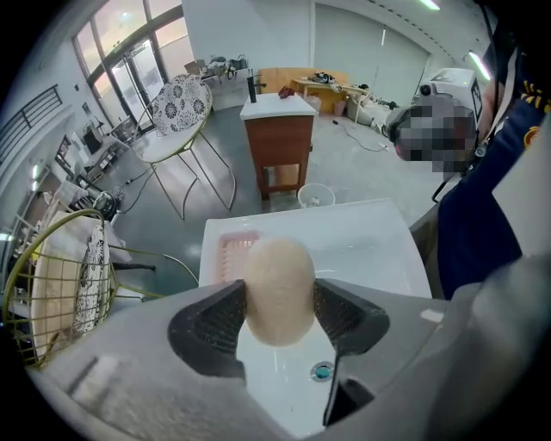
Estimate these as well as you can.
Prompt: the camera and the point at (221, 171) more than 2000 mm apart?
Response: No.

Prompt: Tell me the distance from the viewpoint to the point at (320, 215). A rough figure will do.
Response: 235 mm.

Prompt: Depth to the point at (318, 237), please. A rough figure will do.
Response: 216 mm.

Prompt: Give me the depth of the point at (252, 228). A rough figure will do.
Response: 226 mm.

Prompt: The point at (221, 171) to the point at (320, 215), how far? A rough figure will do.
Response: 1049 mm.

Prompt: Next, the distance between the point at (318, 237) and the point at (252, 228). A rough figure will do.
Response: 115 mm.

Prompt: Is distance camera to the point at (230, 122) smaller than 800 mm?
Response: No.

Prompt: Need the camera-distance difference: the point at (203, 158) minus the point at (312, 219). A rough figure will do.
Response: 946 mm.

